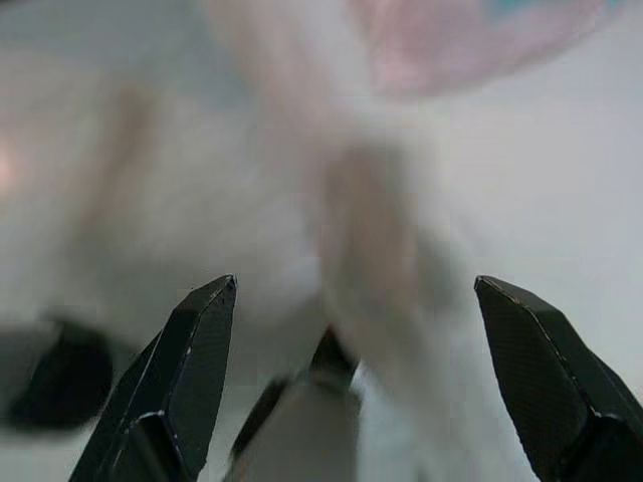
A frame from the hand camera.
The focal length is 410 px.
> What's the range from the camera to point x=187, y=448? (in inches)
Its depth is about 3.0 inches.
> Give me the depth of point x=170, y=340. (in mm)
Around 79 millimetres.
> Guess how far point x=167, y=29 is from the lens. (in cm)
Depth: 75.7 centimetres.
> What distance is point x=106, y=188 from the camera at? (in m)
0.717 metres from the camera.
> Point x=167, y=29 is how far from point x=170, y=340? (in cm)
approx 83.1 centimetres
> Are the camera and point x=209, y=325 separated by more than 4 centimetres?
Yes.
